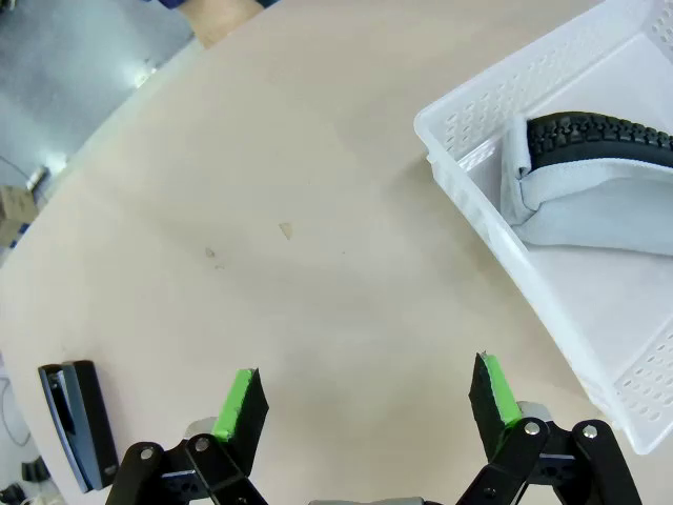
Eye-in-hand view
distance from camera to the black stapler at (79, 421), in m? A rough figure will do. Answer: Roughly 0.24 meters.
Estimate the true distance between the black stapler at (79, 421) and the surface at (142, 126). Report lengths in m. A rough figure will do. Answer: Roughly 0.26 meters.
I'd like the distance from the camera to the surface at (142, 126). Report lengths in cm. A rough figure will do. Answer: Roughly 30 centimeters.
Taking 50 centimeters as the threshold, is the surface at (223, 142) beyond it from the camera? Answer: Nope.
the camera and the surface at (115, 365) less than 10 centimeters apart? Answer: Nope.
